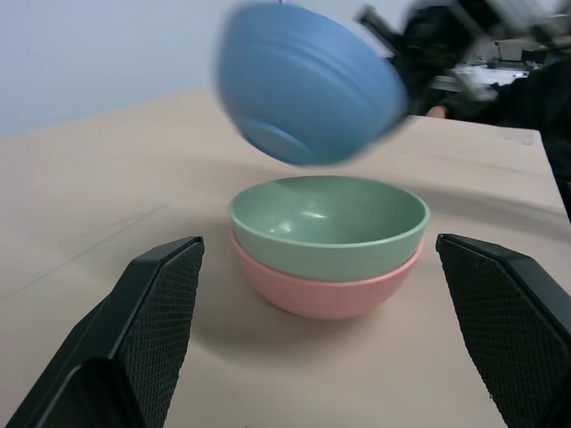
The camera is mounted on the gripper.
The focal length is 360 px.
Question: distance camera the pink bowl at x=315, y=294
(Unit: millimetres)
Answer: 200mm

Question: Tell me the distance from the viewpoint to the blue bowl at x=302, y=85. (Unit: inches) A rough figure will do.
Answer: 8in

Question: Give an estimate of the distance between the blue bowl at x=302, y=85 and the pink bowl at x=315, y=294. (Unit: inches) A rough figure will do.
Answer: 4in

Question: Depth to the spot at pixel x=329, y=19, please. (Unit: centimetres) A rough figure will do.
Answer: 19cm

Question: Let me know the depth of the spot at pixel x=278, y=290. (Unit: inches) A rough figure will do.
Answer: 8in

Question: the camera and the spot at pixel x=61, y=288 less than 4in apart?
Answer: nope

